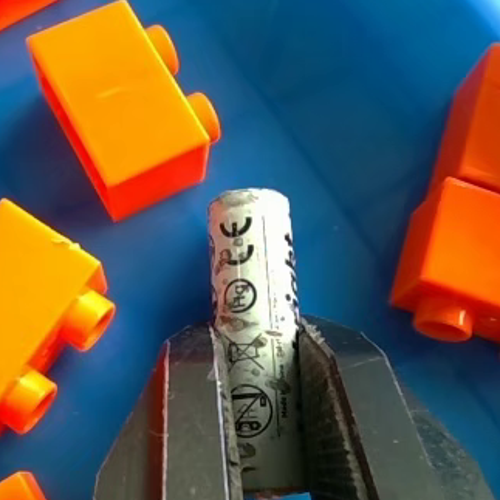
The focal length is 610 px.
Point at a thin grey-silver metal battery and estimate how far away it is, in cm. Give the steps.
Location: (253, 276)
Endpoints: (248, 189), (267, 493)
Apparent span = √((267 - 248)² + (493 - 189)²) = 305 px
Real span ≈ 4.5 cm
Distance from the camera = focal length · real span / apparent span = 610 · 4.5 / 305 = 9.0 cm
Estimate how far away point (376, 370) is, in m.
0.072
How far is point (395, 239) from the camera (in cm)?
11.1
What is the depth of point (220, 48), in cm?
12.1
